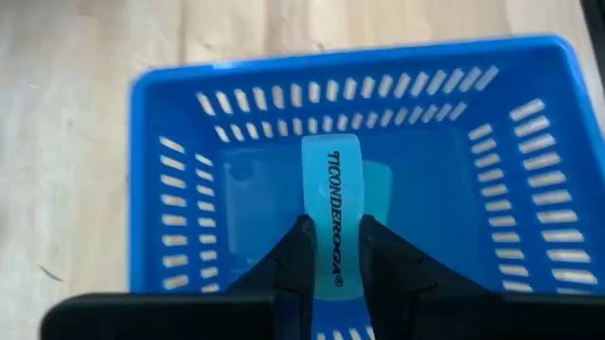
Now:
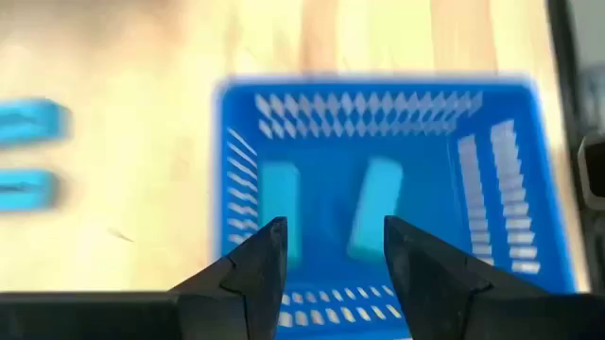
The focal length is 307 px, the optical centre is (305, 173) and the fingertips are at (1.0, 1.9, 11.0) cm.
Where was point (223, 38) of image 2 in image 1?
[177, 37]
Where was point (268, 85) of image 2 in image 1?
[203, 73]
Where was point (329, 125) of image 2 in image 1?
[299, 120]
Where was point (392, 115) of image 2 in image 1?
[378, 102]
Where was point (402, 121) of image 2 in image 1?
[392, 109]
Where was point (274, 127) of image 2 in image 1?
[229, 128]
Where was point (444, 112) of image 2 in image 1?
[446, 94]
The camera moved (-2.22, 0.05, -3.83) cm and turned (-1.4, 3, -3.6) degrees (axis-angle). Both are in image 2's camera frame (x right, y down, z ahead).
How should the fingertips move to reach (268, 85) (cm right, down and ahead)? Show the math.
Same point in image 1: (203, 73)
Lens distortion: small
Corrected for the turn = (203, 73) rotated by (1.4, -3, 3.6) degrees = (191, 56)
Shift in x = 191 - 268 = -77 px
Pixels from centre = 191 - 305 = -114 px
Depth = (focal length · move right - pixels from centre · move ahead) / shift = (307 · (-2.22) - (-114) · (-3.83)) / (-77) = (-681.54 - 436.62) / (-77) = -1118.16 / (-77) = 14.5 cm
Right of the camera = (x - centre x) · depth / focal length = (268 - 305) · 14.5 / 307 = -1.7 cm
Down from the camera = (y - centre y) · depth / focal length = (85 - 173) · 14.5 / 307 = -4.2 cm
Offset = (right, down, depth) - fingertips = (-1.7, -4.2, 14.5) - (1.0, 1.9, 11.0) = (-2.7, -6.1, 3.5) cm
Would the fingertips close on that exact spot? no
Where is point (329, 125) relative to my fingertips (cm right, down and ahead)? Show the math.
Same point in image 1: (299, 120)
Lens distortion: small
Corrected for the turn = (299, 120) rotated by (1.4, -3, 3.6) degrees = (286, 111)
Shift in x = 286 - 329 = -43 px
Pixels from centre = 286 - 305 = -19 px
Depth = (focal length · move right - pixels from centre · move ahead) / shift = (307 · (-2.22) - (-19) · (-3.83)) / (-43) = (-681.54 - 72.77) / (-43) = -754.31 / (-43) = 17.5 cm
Right of the camera = (x - centre x) · depth / focal length = (329 - 305) · 17.5 / 307 = 1.4 cm
Down from the camera = (y - centre y) · depth / focal length = (125 - 173) · 17.5 / 307 = -2.7 cm
Offset = (right, down, depth) - fingertips = (1.4, -2.7, 17.5) - (1.0, 1.9, 11.0) = (0.4, -4.6, 6.5) cm
Would the fingertips close on that exact spot? no
